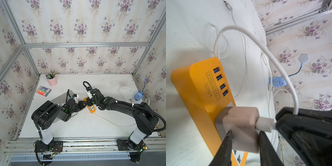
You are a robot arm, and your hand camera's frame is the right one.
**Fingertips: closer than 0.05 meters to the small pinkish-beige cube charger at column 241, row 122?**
yep

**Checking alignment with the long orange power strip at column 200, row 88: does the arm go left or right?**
left

